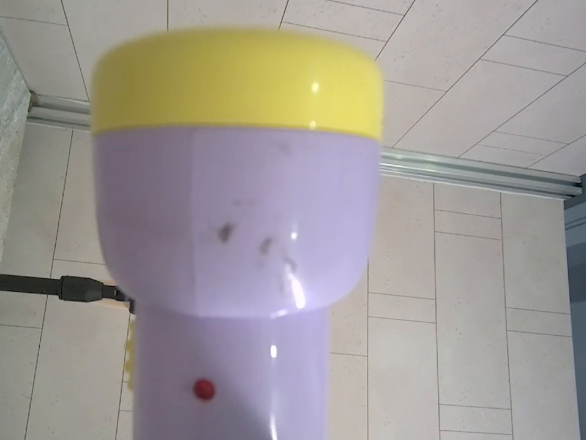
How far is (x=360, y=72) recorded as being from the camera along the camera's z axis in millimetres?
68

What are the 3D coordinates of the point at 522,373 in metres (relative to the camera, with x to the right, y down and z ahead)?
(0.378, 0.246, 0.739)

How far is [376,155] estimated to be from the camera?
0.075 metres

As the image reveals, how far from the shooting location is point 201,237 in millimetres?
61

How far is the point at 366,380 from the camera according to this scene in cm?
64.9

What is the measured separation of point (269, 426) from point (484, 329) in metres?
0.761

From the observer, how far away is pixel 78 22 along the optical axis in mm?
462

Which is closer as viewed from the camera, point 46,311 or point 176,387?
point 176,387

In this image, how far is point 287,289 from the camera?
0.065m

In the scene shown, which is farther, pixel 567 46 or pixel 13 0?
pixel 567 46

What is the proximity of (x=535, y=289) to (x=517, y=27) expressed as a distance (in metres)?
0.465

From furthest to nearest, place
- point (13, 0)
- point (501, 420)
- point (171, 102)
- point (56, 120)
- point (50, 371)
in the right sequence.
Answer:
point (501, 420) > point (56, 120) > point (50, 371) > point (13, 0) > point (171, 102)

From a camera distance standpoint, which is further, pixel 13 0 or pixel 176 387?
pixel 13 0

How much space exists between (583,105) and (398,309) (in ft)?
1.154

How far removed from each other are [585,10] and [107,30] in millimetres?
506

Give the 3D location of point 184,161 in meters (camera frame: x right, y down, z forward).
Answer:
(-0.016, -0.008, 0.060)

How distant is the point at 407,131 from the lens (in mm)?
674

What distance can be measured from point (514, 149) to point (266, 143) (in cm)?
74.4

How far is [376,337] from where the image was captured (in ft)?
2.217

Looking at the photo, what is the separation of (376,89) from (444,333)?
2.335 feet

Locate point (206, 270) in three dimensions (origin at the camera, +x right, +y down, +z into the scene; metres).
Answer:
(-0.014, 0.007, 0.061)

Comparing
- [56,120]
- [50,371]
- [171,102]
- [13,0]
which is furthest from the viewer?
[56,120]

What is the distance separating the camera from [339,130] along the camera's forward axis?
6.5 centimetres
